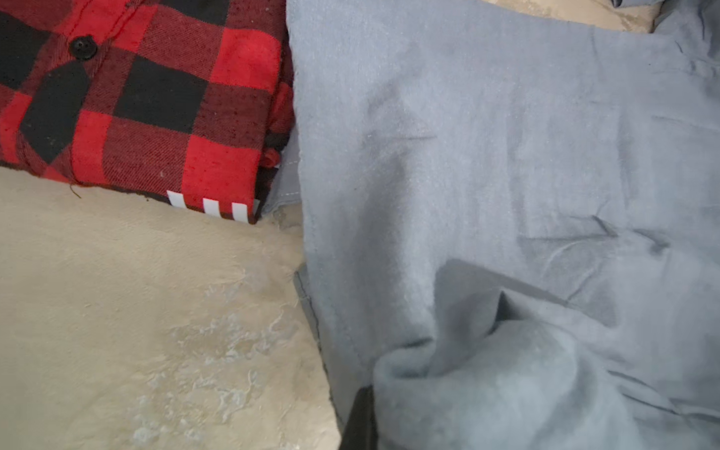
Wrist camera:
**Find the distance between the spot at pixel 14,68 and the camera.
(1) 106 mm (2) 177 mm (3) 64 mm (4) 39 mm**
2

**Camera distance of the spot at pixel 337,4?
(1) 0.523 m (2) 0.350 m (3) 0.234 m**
3

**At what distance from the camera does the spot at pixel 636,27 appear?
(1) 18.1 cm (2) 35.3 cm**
2

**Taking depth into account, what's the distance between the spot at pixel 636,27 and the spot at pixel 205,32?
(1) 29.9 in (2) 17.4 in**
2

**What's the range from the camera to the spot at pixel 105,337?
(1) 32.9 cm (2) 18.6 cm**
2

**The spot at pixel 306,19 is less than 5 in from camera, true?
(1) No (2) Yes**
1

